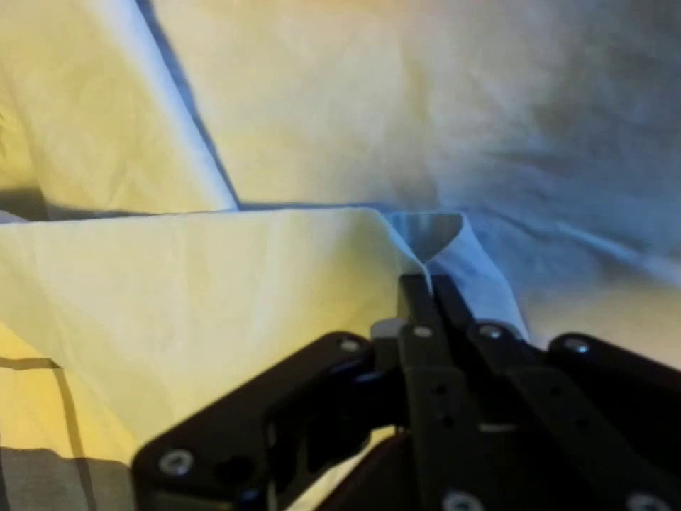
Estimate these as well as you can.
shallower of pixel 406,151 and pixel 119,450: pixel 406,151
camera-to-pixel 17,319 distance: 28.2 cm
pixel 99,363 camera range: 24.7 cm
